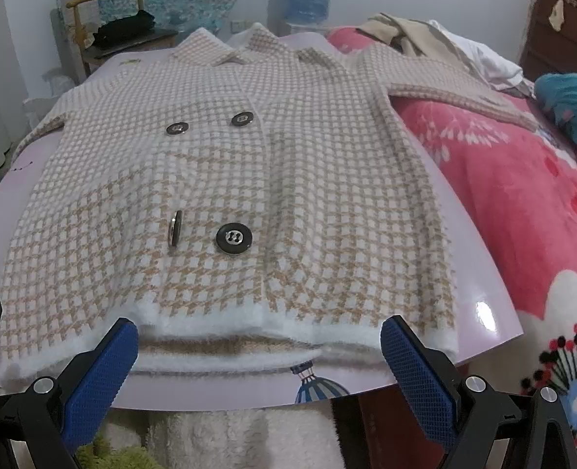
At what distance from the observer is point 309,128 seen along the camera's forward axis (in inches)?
14.30

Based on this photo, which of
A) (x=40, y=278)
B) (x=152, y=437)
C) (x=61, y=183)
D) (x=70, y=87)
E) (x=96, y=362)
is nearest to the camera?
(x=96, y=362)

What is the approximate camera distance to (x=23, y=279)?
202mm

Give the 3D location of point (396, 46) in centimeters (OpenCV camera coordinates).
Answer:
(25.2, -42.0, 55.1)

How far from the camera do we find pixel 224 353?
0.198 meters

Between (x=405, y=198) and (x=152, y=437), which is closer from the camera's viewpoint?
(x=152, y=437)

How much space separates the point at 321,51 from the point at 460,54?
12.23 inches

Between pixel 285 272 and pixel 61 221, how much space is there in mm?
223

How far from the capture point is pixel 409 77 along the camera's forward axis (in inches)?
17.13

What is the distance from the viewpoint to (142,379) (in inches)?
7.25

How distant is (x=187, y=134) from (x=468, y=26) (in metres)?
2.382

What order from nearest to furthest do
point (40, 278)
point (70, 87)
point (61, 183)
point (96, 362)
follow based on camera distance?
point (96, 362) < point (40, 278) < point (61, 183) < point (70, 87)

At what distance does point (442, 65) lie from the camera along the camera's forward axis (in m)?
0.474

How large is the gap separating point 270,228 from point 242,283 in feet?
0.208

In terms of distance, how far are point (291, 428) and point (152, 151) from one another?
28.6 centimetres

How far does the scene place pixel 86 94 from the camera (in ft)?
1.406

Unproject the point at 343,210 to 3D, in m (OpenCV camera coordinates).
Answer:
(0.051, -0.022, 0.278)

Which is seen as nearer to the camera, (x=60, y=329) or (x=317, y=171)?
(x=60, y=329)

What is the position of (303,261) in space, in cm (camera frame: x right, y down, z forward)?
(1.2, 2.1, 23.6)

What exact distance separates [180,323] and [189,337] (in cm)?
1.1

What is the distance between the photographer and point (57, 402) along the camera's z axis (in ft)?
0.171

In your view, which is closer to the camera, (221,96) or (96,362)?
(96,362)

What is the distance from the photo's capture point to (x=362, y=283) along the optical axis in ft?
0.738
